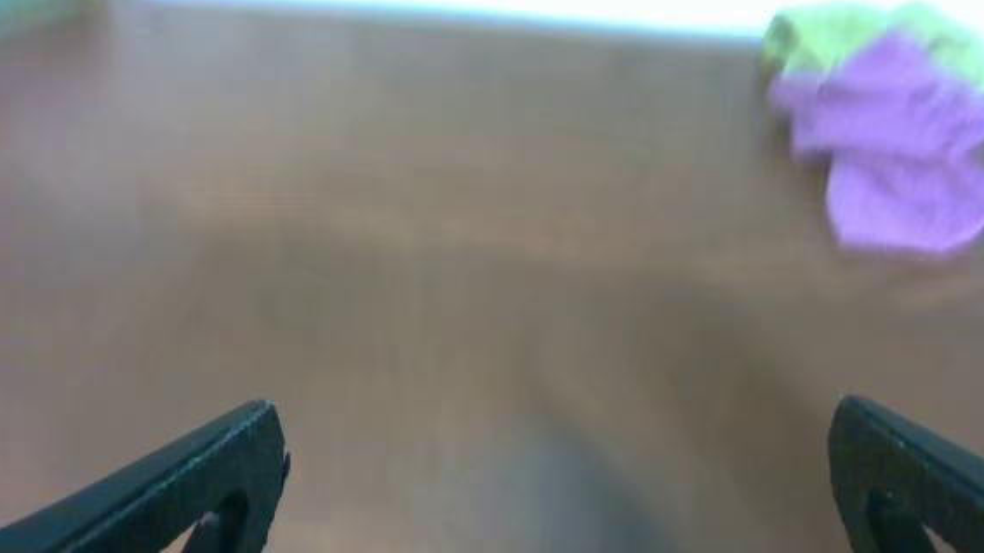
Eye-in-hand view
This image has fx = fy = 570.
Along the gripper's pointing direction, how far is the fingertip plane from the cloth at (887,115)? No need to be exact. Write numbers in words. -> thirty-four centimetres
Compute the lateral displacement of the cloth at (887,115) from the center of the fingertips. No need to be exact. Write numbers in words. -> right: twenty-five centimetres
